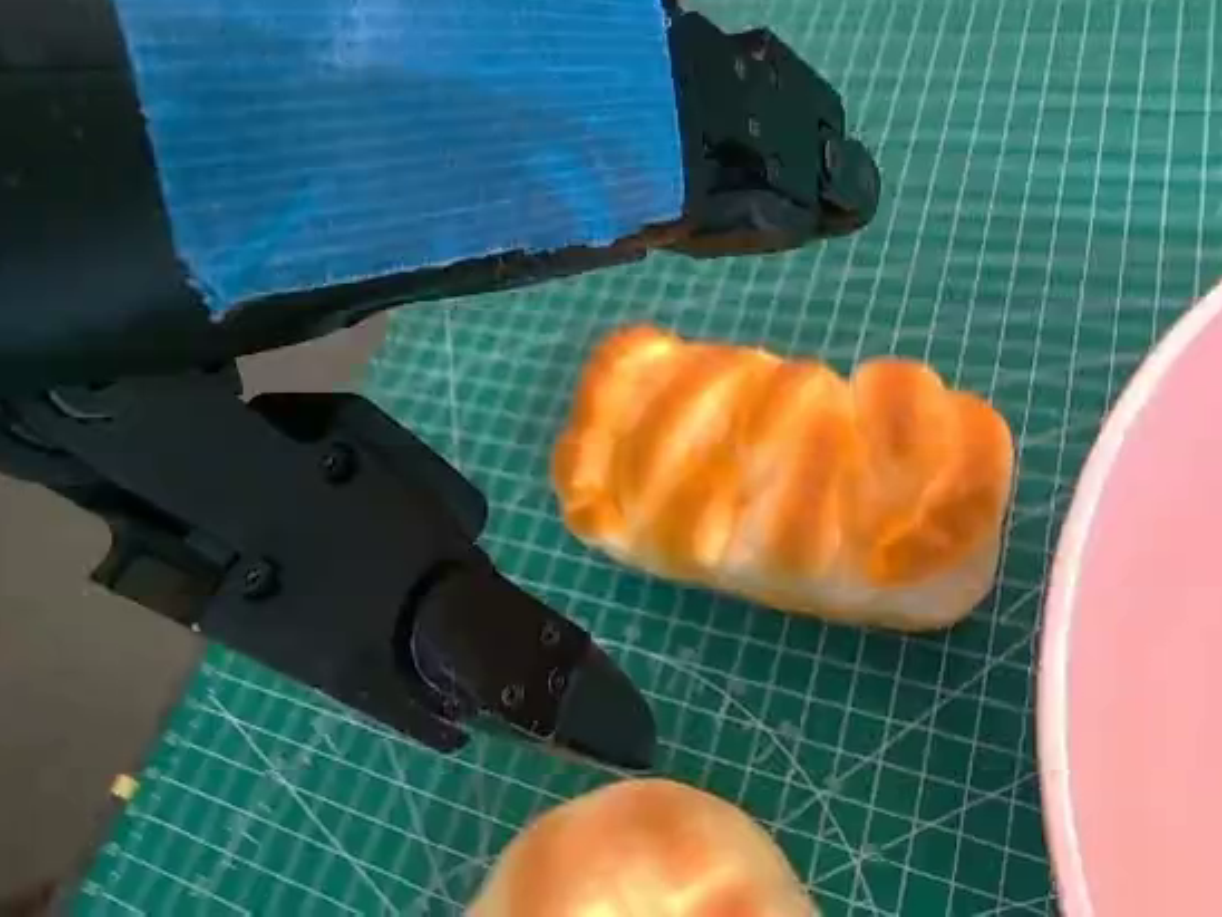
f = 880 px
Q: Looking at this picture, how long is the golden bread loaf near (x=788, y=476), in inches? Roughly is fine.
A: 4 in.
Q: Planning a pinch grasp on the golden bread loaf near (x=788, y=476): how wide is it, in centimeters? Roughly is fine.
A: 6 cm.
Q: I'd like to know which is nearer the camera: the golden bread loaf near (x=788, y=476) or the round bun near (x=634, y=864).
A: The round bun.
